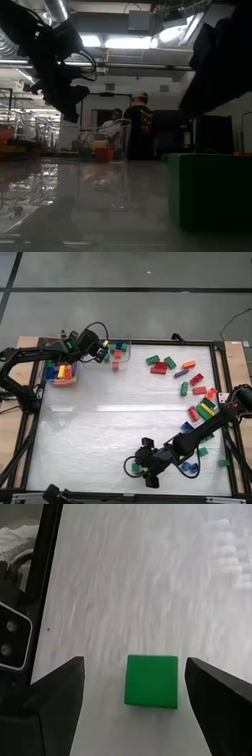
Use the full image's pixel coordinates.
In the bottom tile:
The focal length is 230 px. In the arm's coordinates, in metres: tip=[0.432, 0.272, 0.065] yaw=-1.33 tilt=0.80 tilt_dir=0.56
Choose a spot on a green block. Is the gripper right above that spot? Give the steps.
Green block: at (152, 680)
Spot straight below the gripper: (147, 679)
Gap right in the picture ≈ 0.002 m
Gap up in the picture ≈ 0.000 m
Picture right, in the arm's axes = (cos(yaw), sin(yaw)) = (cos(-1.33), sin(-1.33)) = (0.238, -0.971)
Picture up, in the arm's axes = (-sin(yaw), cos(yaw)) = (0.971, 0.238)
Move = gap right * picture right + gap up * picture up = 0.002 * (0.238, -0.971) + 0.000 * (0.971, 0.238) = (0.000, -0.002) m
New position = tip + move = (0.432, 0.272) + (0.000, -0.002) = (0.432, 0.270) m
Length of the move = sqrt(0.000^2 + (-0.002)^2) = 0.002 m
Lined up (within 0.02 m)? 0.002 < 0.02, so yes
